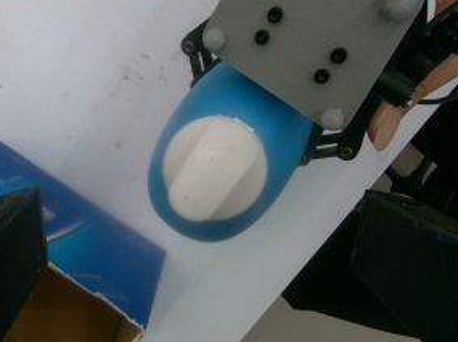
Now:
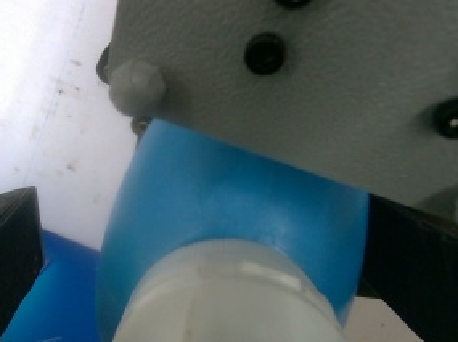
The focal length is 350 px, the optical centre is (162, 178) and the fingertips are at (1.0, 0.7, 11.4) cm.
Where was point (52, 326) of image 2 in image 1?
[94, 266]
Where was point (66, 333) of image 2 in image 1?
[104, 275]
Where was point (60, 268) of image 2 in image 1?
[97, 228]
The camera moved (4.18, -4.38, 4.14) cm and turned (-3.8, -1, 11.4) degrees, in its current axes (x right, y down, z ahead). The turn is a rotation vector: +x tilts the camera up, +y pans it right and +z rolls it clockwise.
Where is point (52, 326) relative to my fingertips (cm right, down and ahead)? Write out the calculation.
Match in image 1: (94, 266)
Lens distortion: small
Corrected for the turn = (94, 266) rotated by (3.8, 1, -11.4) degrees = (117, 252)
Disparity in y = 252 - 326 = -74 px
Pixels from centre = 252 - 178 = 74 px
Depth = (focal length * move down - pixels from centre * move ahead) / disparity = (350 * (-4.38) - 74 * 4.14) / (-74) = (-1533 - 306.36) / (-74) = -1839.36 / (-74) = 24.9 cm
Right of the camera = (x - centre x) * depth / focal length = (52 - 162) * 24.9 / 350 = -7.8 cm
Down from the camera = (y - centre y) * depth / focal length = (326 - 178) * 24.9 / 350 = 10.5 cm
From the fingertips = (right, down, depth) - fingertips = (-7.8, 10.5, 24.9) - (1.0, 0.7, 11.4) = (-8.8, 9.8, 13.5) cm
Would the fingertips close on that exact spot? no
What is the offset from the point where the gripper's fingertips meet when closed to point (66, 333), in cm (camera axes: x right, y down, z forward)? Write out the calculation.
Match in image 1: (104, 275)
Lens distortion: small
Corrected for the turn = (104, 275) rotated by (3.8, 1, -11.4) degrees = (129, 259)
Disparity in y = 259 - 333 = -74 px
Pixels from centre = 259 - 178 = 81 px
Depth = (focal length * move down - pixels from centre * move ahead) / disparity = (350 * (-4.38) - 81 * 4.14) / (-74) = (-1533 - 335.34) / (-74) = -1868.34 / (-74) = 25.2 cm
Right of the camera = (x - centre x) * depth / focal length = (66 - 162) * 25.2 / 350 = -6.9 cm
Down from the camera = (y - centre y) * depth / focal length = (333 - 178) * 25.2 / 350 = 11.2 cm
From the fingertips = (right, down, depth) - fingertips = (-6.9, 11.2, 25.2) - (1.0, 0.7, 11.4) = (-7.9, 10.5, 13.8) cm
Would the fingertips close on that exact spot? no
